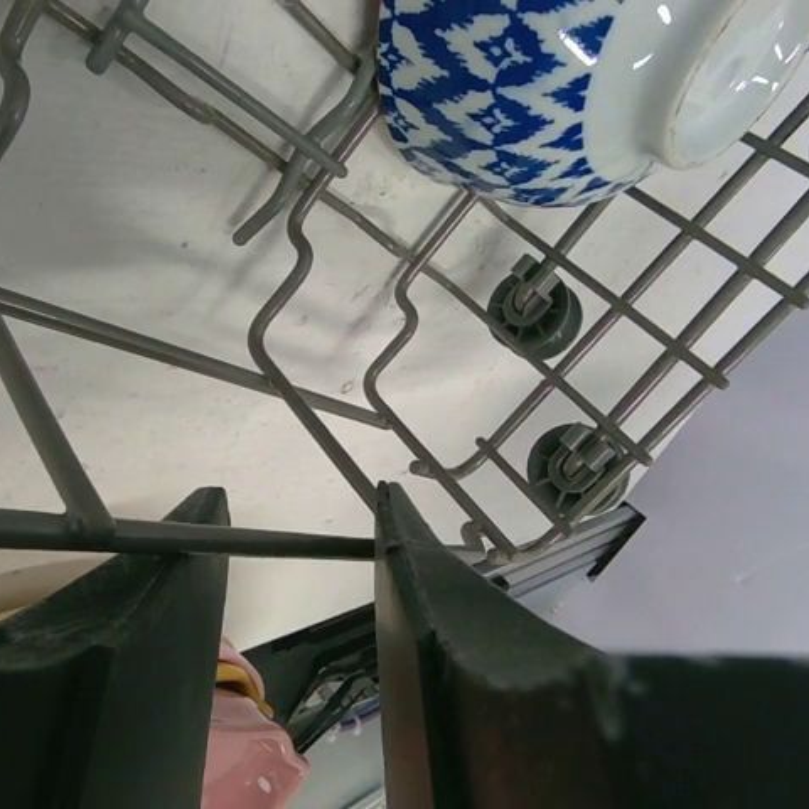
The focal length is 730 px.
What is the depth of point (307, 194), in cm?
19.8
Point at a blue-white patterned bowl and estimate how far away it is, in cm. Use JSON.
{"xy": [546, 93], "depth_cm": 14.1}
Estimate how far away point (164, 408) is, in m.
0.222
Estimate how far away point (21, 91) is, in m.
0.139
